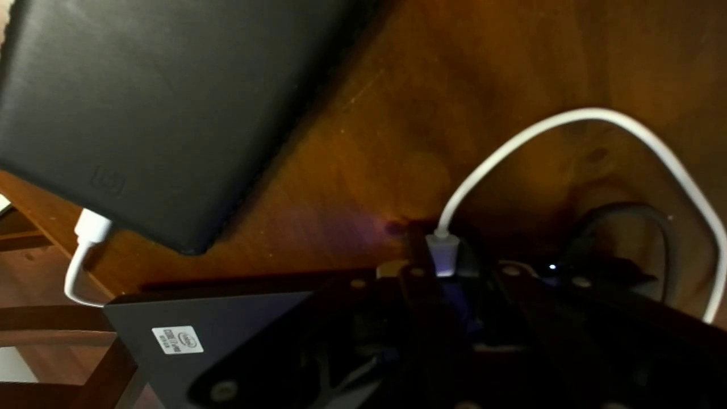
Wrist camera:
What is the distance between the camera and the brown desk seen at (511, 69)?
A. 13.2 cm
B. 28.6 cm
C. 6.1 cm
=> A. 13.2 cm
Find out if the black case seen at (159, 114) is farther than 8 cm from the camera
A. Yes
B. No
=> A. Yes
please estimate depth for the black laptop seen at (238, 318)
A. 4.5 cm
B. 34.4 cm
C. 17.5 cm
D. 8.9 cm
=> C. 17.5 cm
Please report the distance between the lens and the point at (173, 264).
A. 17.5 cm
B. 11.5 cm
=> A. 17.5 cm
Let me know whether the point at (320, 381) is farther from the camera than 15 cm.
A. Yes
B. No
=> B. No
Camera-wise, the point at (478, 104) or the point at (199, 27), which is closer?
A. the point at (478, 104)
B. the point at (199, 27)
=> B. the point at (199, 27)
